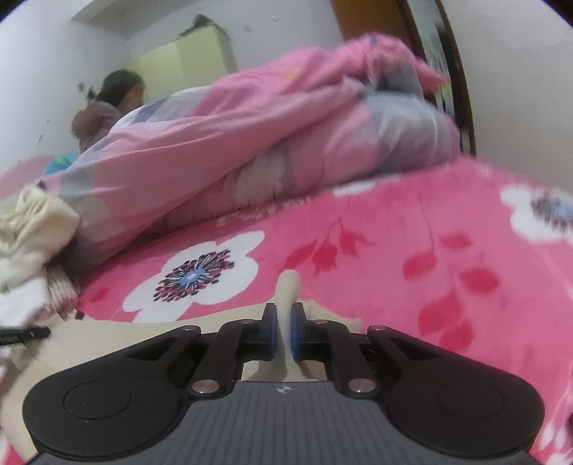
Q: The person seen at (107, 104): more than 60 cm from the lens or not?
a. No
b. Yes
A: b. Yes
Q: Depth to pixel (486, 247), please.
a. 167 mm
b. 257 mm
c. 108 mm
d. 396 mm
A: b. 257 mm
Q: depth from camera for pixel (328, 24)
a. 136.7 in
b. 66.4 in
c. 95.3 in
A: b. 66.4 in
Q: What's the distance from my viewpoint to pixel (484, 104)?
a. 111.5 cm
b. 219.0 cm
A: a. 111.5 cm
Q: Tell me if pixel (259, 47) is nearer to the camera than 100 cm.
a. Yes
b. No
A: b. No
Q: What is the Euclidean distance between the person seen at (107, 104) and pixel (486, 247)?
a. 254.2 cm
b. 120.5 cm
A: b. 120.5 cm
